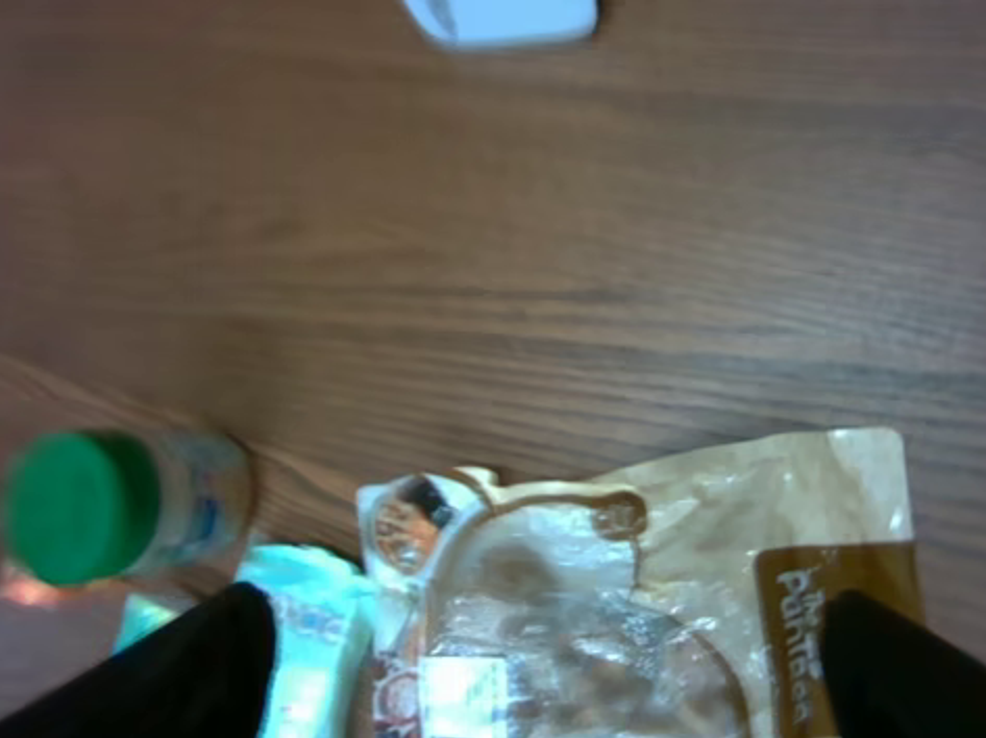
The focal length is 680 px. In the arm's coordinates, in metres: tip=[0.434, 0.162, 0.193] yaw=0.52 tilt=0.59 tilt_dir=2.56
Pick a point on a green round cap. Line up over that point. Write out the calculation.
Green round cap: at (84, 480)
Going straight down, the gripper lands at: (685, 500)
Gap right in the image ≈ -0.239 m
Gap up in the image ≈ 0.005 m
Image right, in the arm's axes = (cos(yaw), sin(yaw)) = (cos(0.52), sin(0.52)) = (0.868, 0.497)
Image up, in the arm's axes = (-sin(yaw), cos(yaw)) = (-0.497, 0.868)
Move = gap right * image right + gap up * image up = -0.239 * (0.868, 0.497) + 0.005 * (-0.497, 0.868) = (-0.210, -0.114) m
Goal = tip + move = (0.434, 0.162) + (-0.210, -0.114) = (0.224, 0.048) m
Distance to move = sqrt((-0.210)^2 + (-0.114)^2) = 0.239 m
Lined up to begin with (within 0.02 m)? 0.239 >= 0.02, so no
